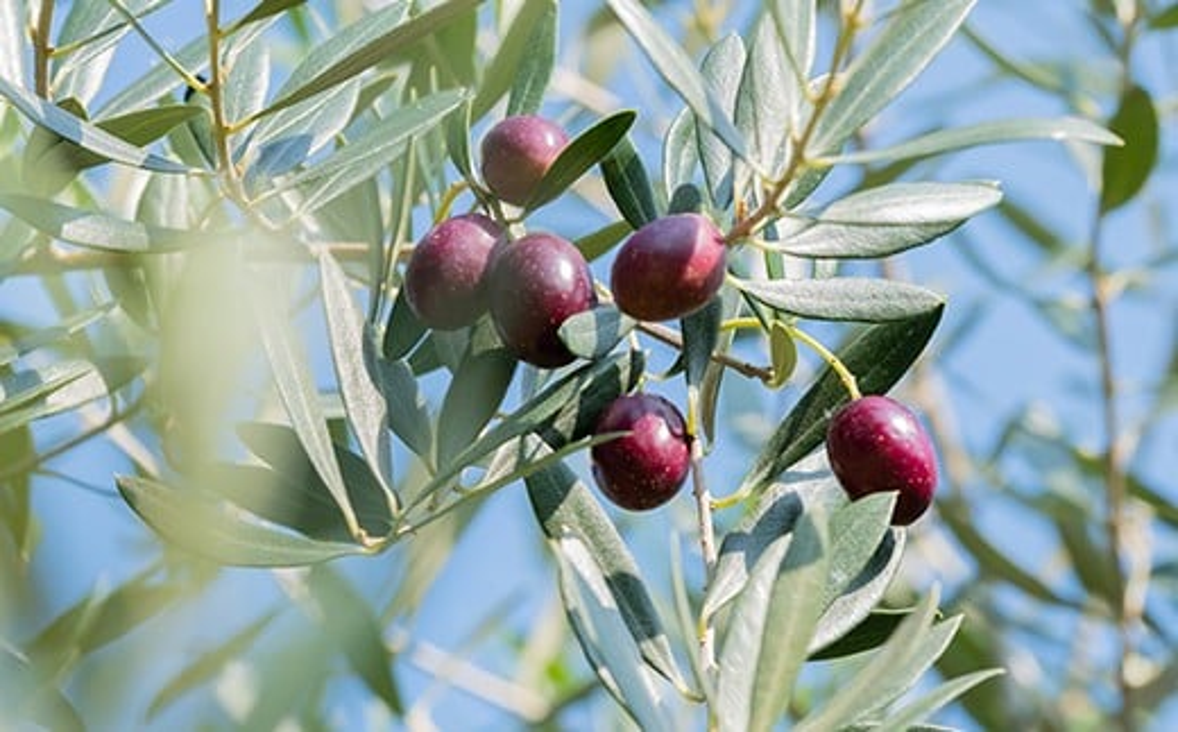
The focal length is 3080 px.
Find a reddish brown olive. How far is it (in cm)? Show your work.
Pixel: (884, 454)
Endpoints: (846, 406), (927, 508)
Size in the image = sqrt((927 - 846)^2 + (508 - 406)^2) = 130 px
True size ≈ 2.2 cm
Depth = focal length * true size / size in the image = 3080 * 2.2 / 130 = 52.1 cm
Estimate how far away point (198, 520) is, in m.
0.342
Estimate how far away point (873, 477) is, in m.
0.519
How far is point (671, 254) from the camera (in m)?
0.496
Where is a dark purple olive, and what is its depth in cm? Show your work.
Pixel: (538, 295)
Endpoints: (535, 363), (542, 234)
Size in the image = sqrt((542 - 535)^2 + (363 - 234)^2) = 129 px
True size ≈ 2.2 cm
Depth = focal length * true size / size in the image = 3080 * 2.2 / 129 = 52.5 cm
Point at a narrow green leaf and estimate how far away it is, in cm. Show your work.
Pixel: (982, 139)
Endpoints: (821, 162), (1117, 137)
Size in the image = sqrt((1117 - 821)^2 + (162 - 137)^2) = 297 px
True size ≈ 4.6 cm
Depth = focal length * true size / size in the image = 3080 * 4.6 / 297 = 47.7 cm
